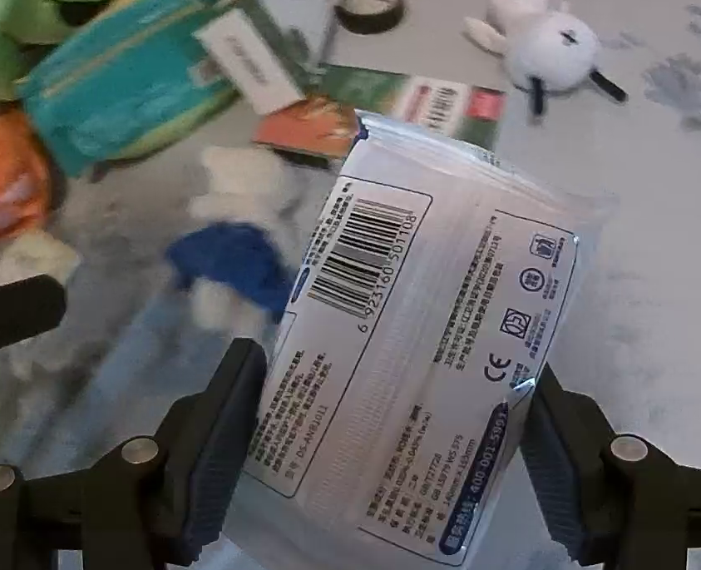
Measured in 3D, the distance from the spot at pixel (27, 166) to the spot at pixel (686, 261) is 44 cm.
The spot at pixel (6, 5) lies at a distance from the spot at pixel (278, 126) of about 19 cm.
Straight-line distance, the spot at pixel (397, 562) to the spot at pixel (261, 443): 4 cm.
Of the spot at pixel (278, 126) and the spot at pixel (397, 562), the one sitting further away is the spot at pixel (278, 126).
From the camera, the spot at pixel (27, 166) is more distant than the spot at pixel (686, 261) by 7 cm.
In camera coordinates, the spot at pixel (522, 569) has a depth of 19 cm.
